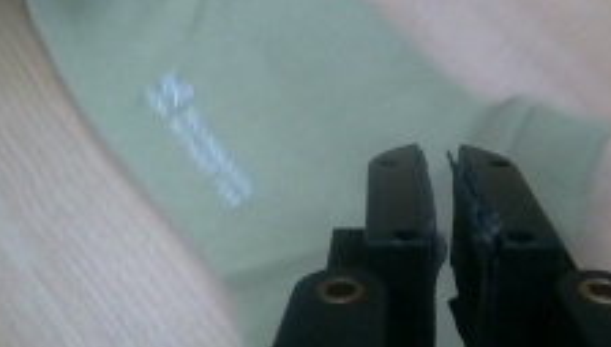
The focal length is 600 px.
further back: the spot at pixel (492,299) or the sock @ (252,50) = sock @ (252,50)
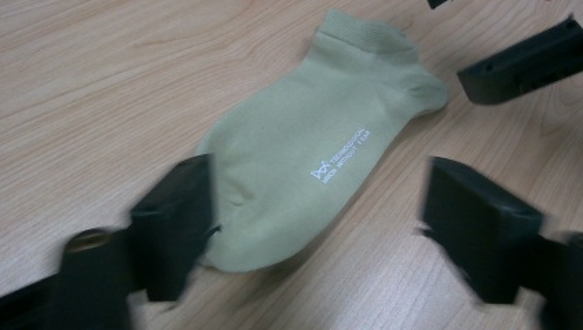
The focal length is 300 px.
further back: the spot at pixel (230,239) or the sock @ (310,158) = sock @ (310,158)
